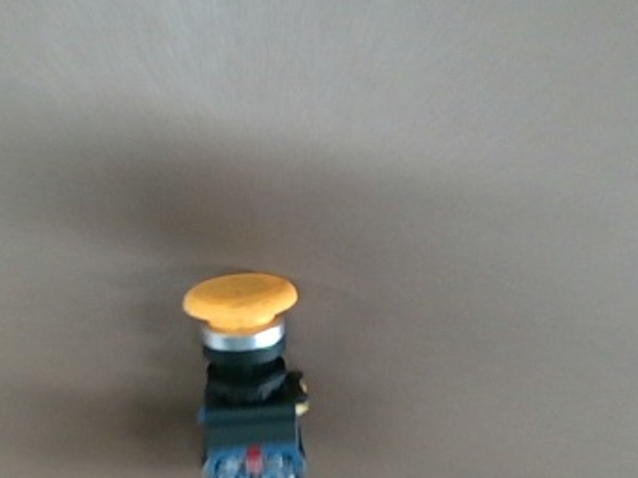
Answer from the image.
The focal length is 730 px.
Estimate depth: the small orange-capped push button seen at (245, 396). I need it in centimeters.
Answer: approx. 24.1 cm
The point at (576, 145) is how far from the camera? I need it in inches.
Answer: approx. 10.5 in
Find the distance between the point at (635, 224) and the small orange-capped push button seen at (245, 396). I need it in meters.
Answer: approx. 0.150 m
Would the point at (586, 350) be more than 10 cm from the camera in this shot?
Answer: yep
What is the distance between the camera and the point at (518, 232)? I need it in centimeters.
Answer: approx. 26.9 cm
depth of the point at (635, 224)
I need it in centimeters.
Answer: approx. 27.4 cm
